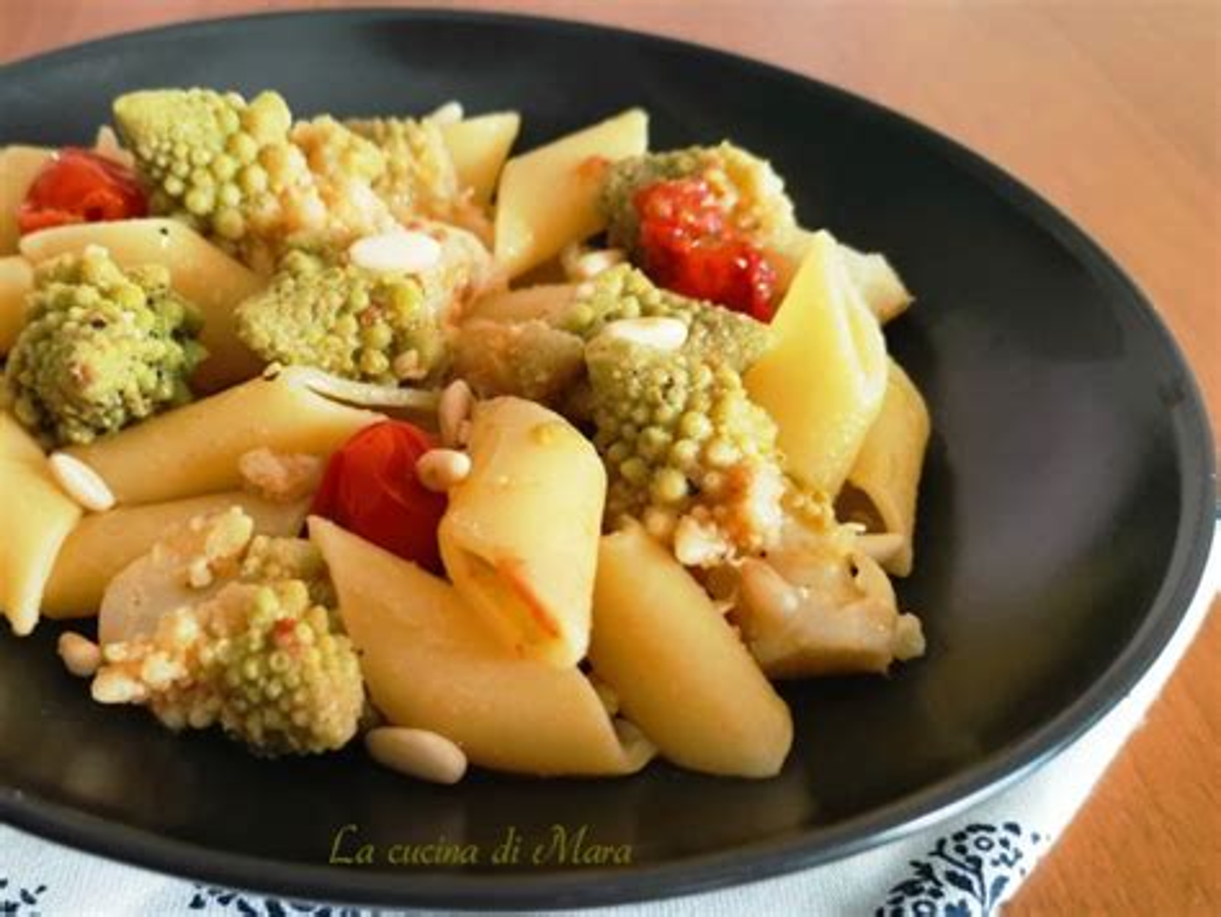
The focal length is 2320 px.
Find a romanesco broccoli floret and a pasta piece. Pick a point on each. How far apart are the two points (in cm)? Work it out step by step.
Romanesco broccoli floret: pixel (253, 171), depth ≈ 32.4 cm
Pasta piece: pixel (464, 671), depth ≈ 27.4 cm
Difference across the image ≈ 7.3 cm
Depth difference = 32.4 − 27.4 = 5.0 cm
Straight-line distance = √(difference across the image² + depth difference²) = √(7.3² + 5.0²) = 8.8 cm
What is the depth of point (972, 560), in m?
0.307
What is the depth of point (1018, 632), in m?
0.291
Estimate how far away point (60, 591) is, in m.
0.290
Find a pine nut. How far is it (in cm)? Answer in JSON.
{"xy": [416, 753], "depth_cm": 27.0}
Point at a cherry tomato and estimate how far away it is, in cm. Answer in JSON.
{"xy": [385, 493], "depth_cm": 28.8}
